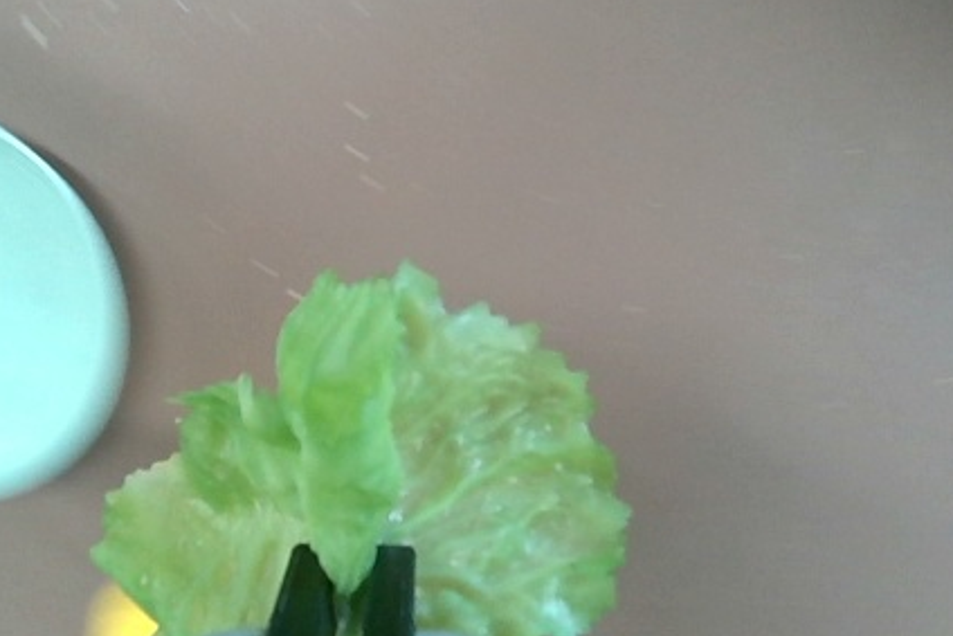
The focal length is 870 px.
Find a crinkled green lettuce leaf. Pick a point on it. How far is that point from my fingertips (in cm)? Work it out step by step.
Where the fingertips would meet: pixel (357, 599), depth: about 16.4 cm
Crinkled green lettuce leaf: pixel (421, 425), depth: about 16.2 cm
Forward = object depth - fingertip depth = 16.2 - 16.4 = -0.2 cm
Right of the fingertips: about 1.2 cm
Down from the fingertips: about -3.3 cm
Distance = sqrt(forward^2 + right^2 + down^2) = sqrt((-0.2)^2 + 1.2^2 + (-3.3)^2) = 3.5 cm
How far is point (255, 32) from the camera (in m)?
0.40
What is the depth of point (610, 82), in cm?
39.3
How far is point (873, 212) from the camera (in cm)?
39.7
